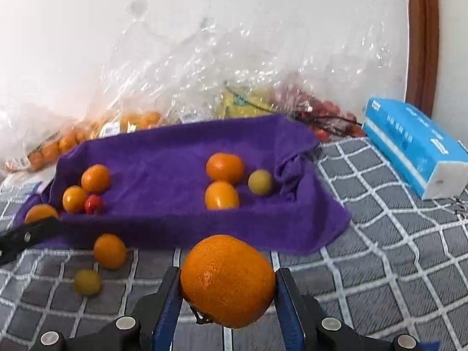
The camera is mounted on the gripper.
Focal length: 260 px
A gripper closing on the dimpled orange needs an opening of about 1.6 in.
The z-distance from the camera to the dimpled orange is 3.8 in.
